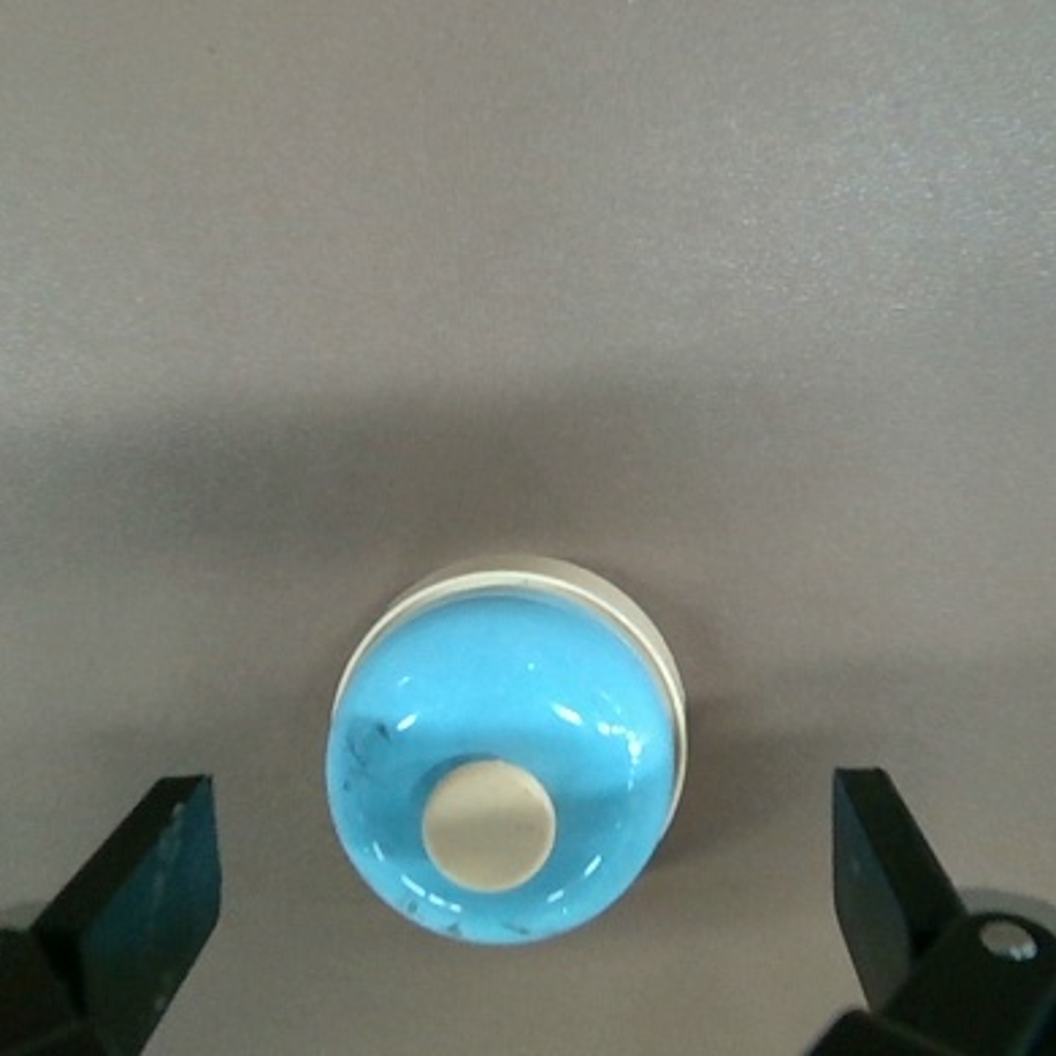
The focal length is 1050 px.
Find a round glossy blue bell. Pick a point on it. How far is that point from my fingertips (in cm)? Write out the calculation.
Where the fingertips would meet: pixel (524, 792), depth ≈ 16.4 cm
Round glossy blue bell: pixel (507, 737), depth ≈ 16.2 cm
Forward = object depth - fingertip depth = 16.2 - 16.4 = -0.2 cm
Right of the fingertips ≈ -0.3 cm
Down from the fingertips ≈ -0.9 cm
Straight-line distance = √(forward² + right² + down²) = √((-0.2)² + (-0.3)² + (-0.9)²) = 1.0 cm
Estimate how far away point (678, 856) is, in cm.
20.0
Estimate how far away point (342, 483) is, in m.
0.196
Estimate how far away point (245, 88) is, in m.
0.191
